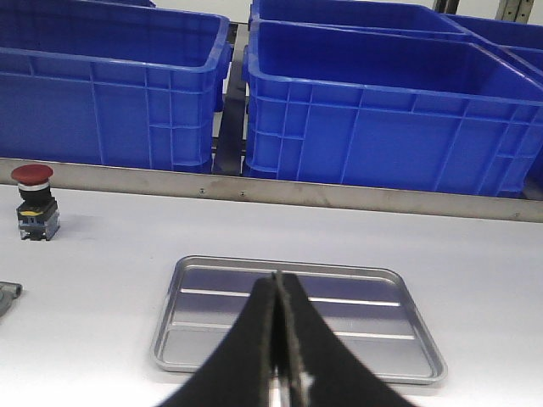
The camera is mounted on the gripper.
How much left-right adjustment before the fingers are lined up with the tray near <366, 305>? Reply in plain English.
Looks like 9.1cm to the right.

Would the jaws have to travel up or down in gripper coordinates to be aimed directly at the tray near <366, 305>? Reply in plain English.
Move down.

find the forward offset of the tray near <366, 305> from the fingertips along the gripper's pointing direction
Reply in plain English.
24.9cm from the fingertips.

